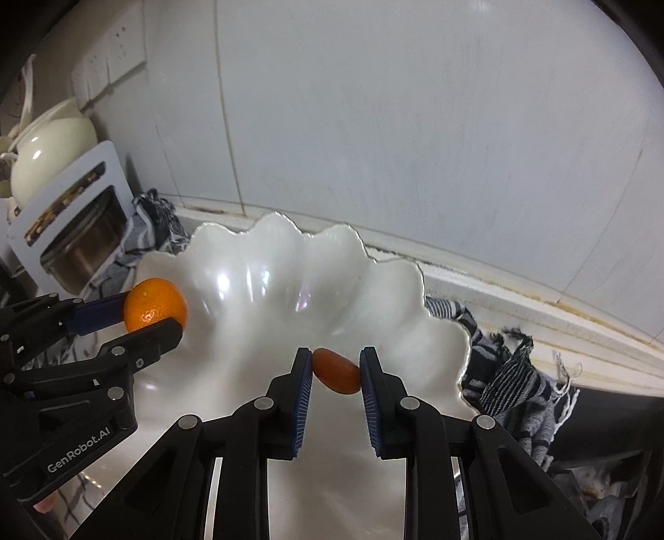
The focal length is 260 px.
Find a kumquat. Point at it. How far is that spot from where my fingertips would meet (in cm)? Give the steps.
Where the fingertips would meet: pixel (338, 355), depth ≈ 12.9 cm
Kumquat: pixel (337, 371), depth ≈ 11.1 cm
Ahead = object depth - fingertip depth = 11.1 - 12.9 = -1.8 cm
Right of the fingertips ≈ 0.0 cm
Down from the fingertips ≈ 0.2 cm
Total distance = √(ahead² + right² + down²) = √((-1.8)² + 0.0² + 0.2²) = 1.8 cm
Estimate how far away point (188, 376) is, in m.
0.18
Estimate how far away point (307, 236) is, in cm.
21.2
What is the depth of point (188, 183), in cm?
24.6
